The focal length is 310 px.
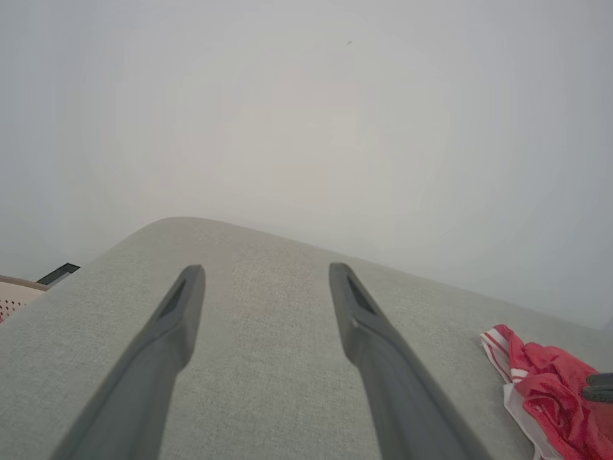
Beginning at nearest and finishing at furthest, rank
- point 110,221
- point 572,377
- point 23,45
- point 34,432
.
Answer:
point 34,432, point 572,377, point 23,45, point 110,221

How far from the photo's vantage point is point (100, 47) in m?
0.545

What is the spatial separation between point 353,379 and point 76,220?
79.5 centimetres

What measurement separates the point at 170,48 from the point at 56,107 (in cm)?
30.7

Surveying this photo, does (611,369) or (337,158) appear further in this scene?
(337,158)

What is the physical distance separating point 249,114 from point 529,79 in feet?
1.571

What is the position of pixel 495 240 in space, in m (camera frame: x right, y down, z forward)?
(0.391, 0.022, 0.691)

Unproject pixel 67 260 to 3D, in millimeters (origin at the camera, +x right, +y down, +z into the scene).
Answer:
(-664, 88, 798)

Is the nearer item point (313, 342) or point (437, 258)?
point (313, 342)

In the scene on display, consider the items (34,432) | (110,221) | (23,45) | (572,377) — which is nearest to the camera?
(34,432)

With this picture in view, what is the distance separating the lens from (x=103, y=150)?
65.3 cm

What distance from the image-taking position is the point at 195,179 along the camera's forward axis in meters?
0.667

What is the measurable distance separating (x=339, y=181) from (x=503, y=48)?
33.8cm

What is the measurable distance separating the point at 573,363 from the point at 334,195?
0.445 m

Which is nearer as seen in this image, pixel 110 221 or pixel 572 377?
pixel 572 377

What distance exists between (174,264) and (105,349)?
14.5 centimetres

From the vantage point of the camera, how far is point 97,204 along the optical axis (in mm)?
718

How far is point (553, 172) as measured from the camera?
62.1 cm

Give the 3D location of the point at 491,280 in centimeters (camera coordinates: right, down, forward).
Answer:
(40.6, 11.2, 73.2)

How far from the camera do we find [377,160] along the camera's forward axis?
625 millimetres

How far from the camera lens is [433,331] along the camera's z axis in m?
0.378

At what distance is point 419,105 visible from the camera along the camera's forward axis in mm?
568

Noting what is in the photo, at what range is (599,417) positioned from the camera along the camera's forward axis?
274 mm
